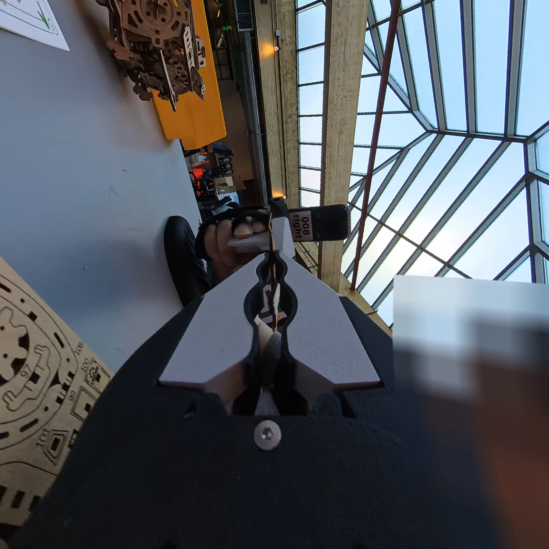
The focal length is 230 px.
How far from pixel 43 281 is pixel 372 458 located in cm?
11.8

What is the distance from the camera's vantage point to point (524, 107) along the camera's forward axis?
341.7cm

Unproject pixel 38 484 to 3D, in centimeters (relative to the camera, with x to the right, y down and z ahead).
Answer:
(-6.8, 6.1, 6.7)

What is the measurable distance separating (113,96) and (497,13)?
548.4cm

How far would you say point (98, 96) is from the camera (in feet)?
0.551

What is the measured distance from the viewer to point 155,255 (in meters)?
0.216

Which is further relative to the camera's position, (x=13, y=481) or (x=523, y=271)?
(x=523, y=271)

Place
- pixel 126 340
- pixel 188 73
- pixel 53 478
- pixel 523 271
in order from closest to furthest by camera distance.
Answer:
pixel 53 478, pixel 126 340, pixel 188 73, pixel 523 271

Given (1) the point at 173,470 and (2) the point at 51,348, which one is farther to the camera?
(2) the point at 51,348

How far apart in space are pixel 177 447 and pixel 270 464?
20 millimetres

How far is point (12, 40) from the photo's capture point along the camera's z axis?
0.097 meters

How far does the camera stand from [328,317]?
86mm

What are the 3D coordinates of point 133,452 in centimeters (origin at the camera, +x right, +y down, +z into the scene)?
(-2.9, 3.7, 4.8)

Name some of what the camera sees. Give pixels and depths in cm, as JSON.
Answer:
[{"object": "assembled wooden model", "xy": [157, 44], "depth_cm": 19.1}]

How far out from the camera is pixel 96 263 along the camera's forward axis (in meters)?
0.121

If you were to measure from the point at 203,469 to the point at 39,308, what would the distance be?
80 mm

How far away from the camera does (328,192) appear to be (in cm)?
465.2

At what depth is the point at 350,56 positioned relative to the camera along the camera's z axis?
342.7 cm
